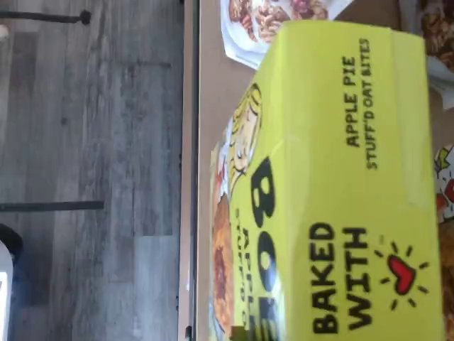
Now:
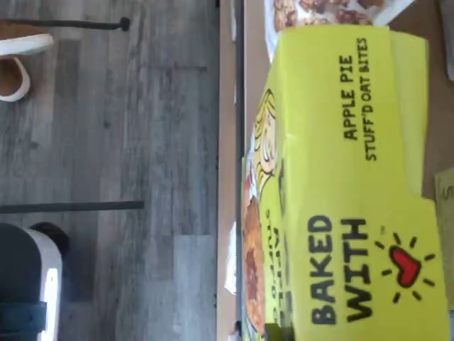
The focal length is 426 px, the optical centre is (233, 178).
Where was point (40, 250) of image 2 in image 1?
out of view
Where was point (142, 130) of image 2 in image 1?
[103, 127]
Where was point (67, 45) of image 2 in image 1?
[23, 38]
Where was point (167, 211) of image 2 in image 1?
[128, 211]
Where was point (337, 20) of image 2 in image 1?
[291, 8]
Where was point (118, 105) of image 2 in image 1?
[77, 101]
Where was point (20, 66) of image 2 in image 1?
out of view
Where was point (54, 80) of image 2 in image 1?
[9, 74]
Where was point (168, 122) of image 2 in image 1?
[130, 119]
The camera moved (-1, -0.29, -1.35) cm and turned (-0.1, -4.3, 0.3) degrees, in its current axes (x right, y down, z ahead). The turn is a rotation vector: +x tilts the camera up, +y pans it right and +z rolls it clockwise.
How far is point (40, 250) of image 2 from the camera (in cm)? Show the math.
Match in image 1: out of view, so can't triangulate
Depth by eye ~ 65.0 cm
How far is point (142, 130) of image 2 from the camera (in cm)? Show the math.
Match in image 1: (103, 127)
Lens distortion: small
With the camera's turn undone = (103, 127) rotated by (0.1, 4.3, -0.3) degrees = (137, 128)
Shift in x = 137 - 142 = -5 px, too small to triangulate
Depth by eye ~ 104.7 cm
